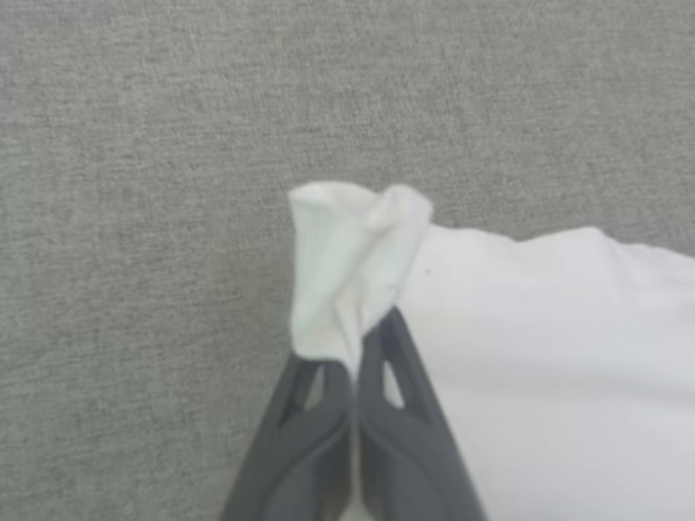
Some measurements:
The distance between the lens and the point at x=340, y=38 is 21.4 cm.
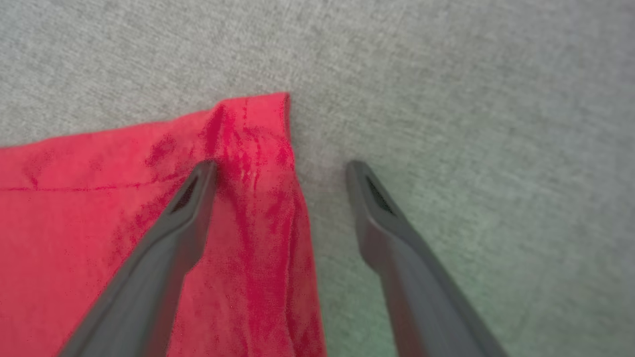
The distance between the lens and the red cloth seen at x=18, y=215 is 9.9 cm.
